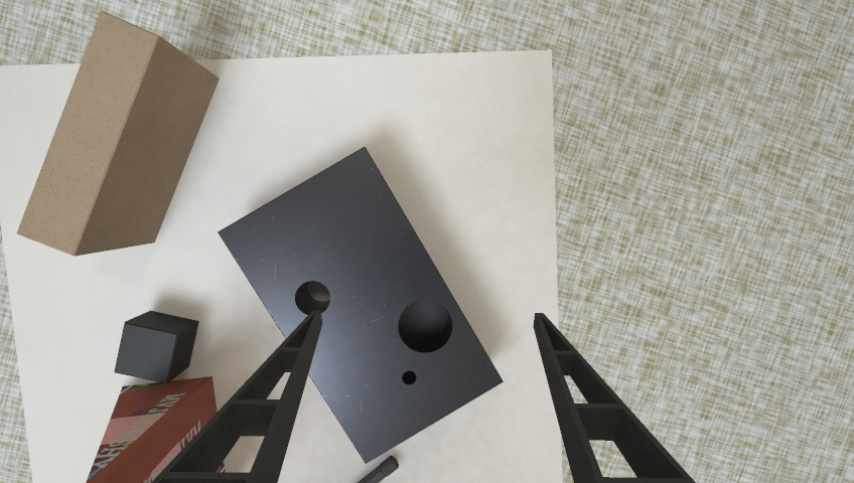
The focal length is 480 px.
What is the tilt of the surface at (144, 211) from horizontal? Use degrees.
~90 deg
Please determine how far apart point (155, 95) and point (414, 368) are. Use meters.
~0.232m
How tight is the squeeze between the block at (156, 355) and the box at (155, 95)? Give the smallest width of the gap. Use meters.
~0.051m
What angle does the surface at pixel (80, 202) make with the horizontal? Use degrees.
~0 deg
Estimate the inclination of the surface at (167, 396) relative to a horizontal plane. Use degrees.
~90 deg
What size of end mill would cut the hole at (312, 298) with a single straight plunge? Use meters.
~0.023m
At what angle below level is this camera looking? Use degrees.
~84 deg
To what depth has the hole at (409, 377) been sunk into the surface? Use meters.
~0.014m
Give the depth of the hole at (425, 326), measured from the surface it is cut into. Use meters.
~0.029m
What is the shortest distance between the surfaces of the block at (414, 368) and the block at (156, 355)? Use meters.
~0.062m
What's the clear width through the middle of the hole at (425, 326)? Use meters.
~0.037m
